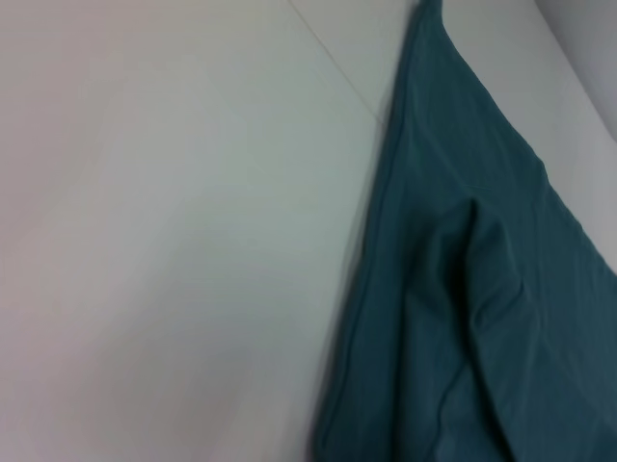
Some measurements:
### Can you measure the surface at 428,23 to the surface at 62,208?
It comes to 32.7 centimeters.

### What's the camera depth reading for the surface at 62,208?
15.8 centimeters from the camera.

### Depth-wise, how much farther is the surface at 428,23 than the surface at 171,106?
20.8 centimeters.

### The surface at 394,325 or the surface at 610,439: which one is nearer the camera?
The surface at 394,325 is closer.

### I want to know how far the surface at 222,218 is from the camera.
Looks like 20.3 centimeters.

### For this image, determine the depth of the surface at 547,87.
About 66.0 centimeters from the camera.

